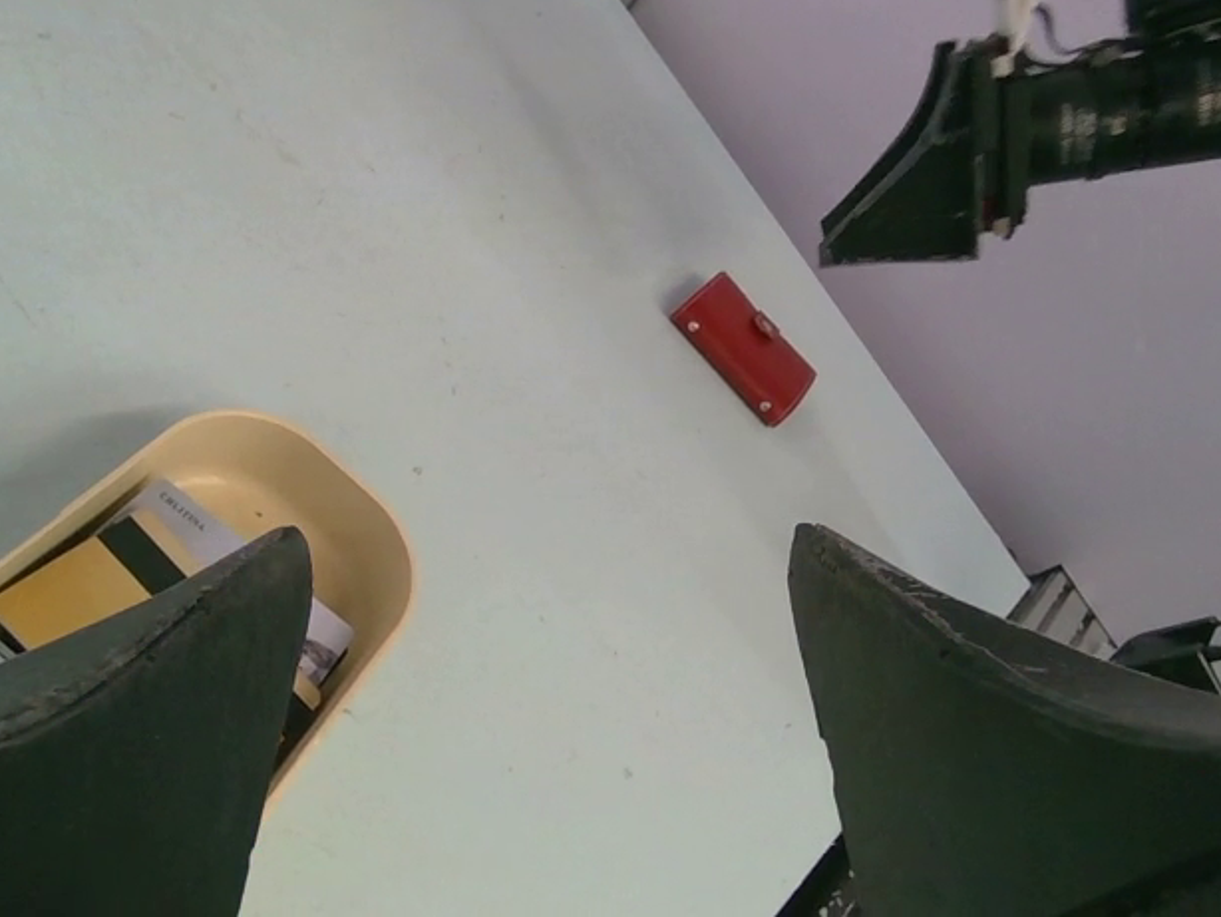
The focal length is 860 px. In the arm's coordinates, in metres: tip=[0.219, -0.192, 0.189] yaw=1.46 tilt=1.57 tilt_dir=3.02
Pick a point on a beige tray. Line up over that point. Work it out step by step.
Beige tray: at (233, 454)
Going straight down, the gripper lands at: (216, 807)
Gap right in the image ≈ -0.029 m
Gap up in the image ≈ 0.113 m
Image right, in the arm's axes = (cos(yaw), sin(yaw)) = (cos(1.46), sin(1.46)) = (0.111, 0.994)
Image up, in the arm's axes = (-sin(yaw), cos(yaw)) = (-0.994, 0.111)
Move = gap right × image right + gap up × image up = -0.029 × (0.111, 0.994) + 0.113 × (-0.994, 0.111) = (-0.116, -0.016) m
New position = tip + move = (0.219, -0.192) + (-0.116, -0.016) = (0.103, -0.208) m
Distance to move = √((-0.116)² + (-0.016)²) = 0.117 m
Lined up before moving (within 0.02 m)? 0.117 ≥ 0.02, so no
